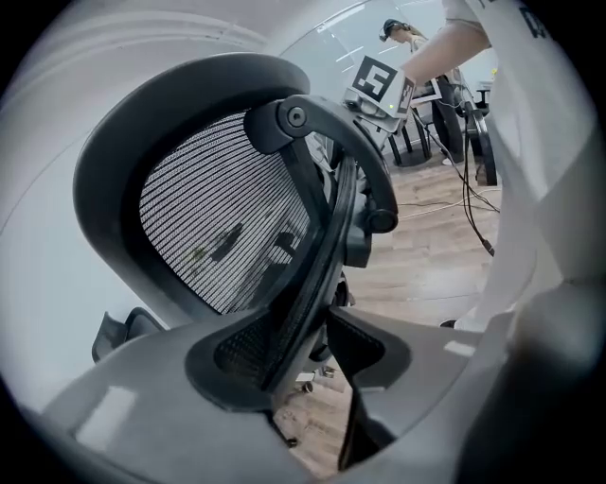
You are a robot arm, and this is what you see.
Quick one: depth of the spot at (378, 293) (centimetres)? 101.1 cm
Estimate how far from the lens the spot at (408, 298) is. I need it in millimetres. 811 mm
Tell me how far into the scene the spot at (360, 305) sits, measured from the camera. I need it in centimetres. 106.3 cm
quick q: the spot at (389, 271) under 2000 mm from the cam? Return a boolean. True
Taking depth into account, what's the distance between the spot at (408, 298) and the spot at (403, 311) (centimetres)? 9.9 cm
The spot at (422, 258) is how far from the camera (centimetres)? 88.1 cm
